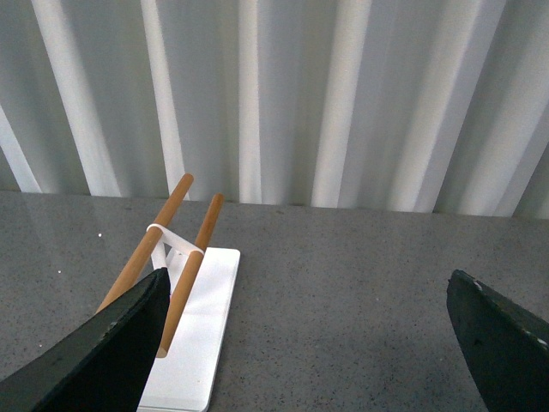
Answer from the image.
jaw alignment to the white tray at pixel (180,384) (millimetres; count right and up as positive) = [-107, -266]
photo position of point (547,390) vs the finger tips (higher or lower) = lower
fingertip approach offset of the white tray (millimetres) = 141
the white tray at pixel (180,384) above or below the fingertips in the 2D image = below
